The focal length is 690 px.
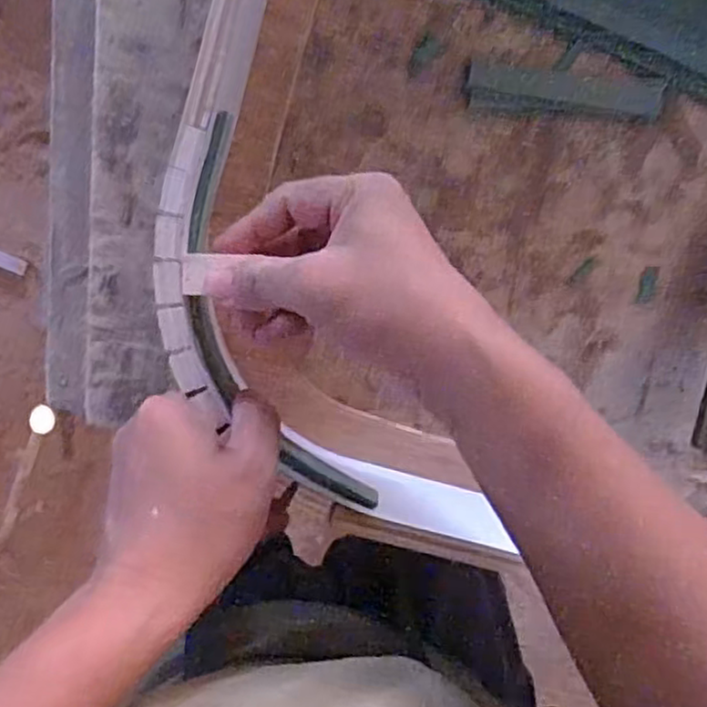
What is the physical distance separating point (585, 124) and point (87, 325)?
0.340m

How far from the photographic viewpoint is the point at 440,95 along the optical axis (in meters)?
0.427

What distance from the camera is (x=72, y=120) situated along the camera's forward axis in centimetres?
42.4

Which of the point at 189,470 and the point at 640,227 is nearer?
the point at 189,470

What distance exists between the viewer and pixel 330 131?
42.6cm

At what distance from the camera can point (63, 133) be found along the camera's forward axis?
0.430 metres

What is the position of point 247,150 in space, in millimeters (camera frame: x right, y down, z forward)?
(-64, -123, 417)

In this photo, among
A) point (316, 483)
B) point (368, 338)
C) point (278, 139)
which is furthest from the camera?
point (278, 139)

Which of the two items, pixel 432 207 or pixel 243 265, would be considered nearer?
pixel 243 265

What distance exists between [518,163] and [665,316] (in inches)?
5.46

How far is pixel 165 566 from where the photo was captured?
0.973 ft

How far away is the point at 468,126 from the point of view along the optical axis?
1.411 ft

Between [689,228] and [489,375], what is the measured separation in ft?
0.774

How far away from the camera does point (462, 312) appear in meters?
0.287

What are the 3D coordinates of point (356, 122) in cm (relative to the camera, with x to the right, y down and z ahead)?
(0.2, -14.3, 42.8)

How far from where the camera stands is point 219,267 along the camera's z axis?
333 millimetres

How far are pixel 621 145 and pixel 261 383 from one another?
0.276 m

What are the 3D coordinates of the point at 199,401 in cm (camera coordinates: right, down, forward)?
(-7.9, 2.5, 35.4)

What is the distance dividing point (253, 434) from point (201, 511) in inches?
1.85

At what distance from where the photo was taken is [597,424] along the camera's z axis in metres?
0.281

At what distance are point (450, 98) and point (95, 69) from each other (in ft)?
0.708

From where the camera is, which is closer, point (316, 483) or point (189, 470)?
point (189, 470)

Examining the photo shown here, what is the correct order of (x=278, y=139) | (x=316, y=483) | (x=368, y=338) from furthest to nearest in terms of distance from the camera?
(x=278, y=139) > (x=316, y=483) > (x=368, y=338)
